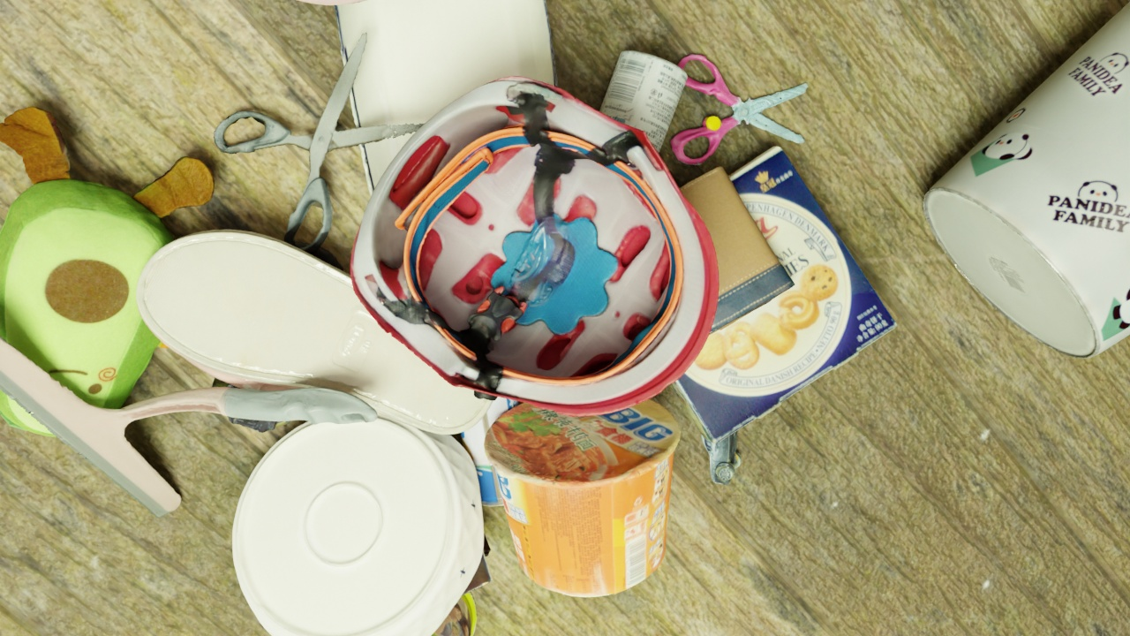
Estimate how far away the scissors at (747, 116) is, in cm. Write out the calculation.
Opposite edges: (670, 140), (804, 140)
True span across the line of sight ≈ 11.3 cm
Apparent span = 804 - 670 = 134 px
Focal length ≈ 810 px
Depth = focal length · true span / apparent span = 810 · 11.3 / 134 = 68.3 cm
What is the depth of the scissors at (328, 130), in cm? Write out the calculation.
Opposite edges: (214, 138), (366, 45)
True span across the line of sight ≈ 13.7 cm
Apparent span = √((366 - 214)² + (138 - 45)²) = 178 px
Depth = focal length · true span / apparent span = 810 · 13.7 / 178 = 62.3 cm
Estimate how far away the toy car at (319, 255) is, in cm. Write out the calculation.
Opposite edges: (318, 245), (242, 426)
True span across the line of sight ≈ 16.0 cm
Apparent span = √((318 - 242)² + (426 - 245)²) = 196 px
Depth = focal length · true span / apparent span = 810 · 16.0 / 196 = 66.1 cm
